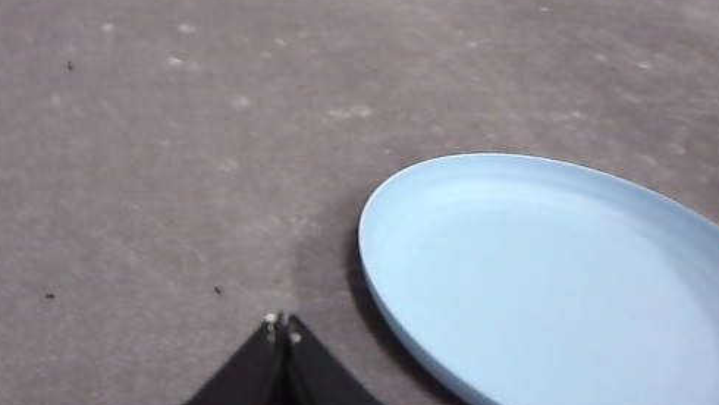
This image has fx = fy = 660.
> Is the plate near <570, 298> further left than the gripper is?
No
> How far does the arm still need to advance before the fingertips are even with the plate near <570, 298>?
16.7 centimetres
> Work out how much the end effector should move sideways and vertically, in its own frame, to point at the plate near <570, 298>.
13.6 centimetres right and 8.2 centimetres down
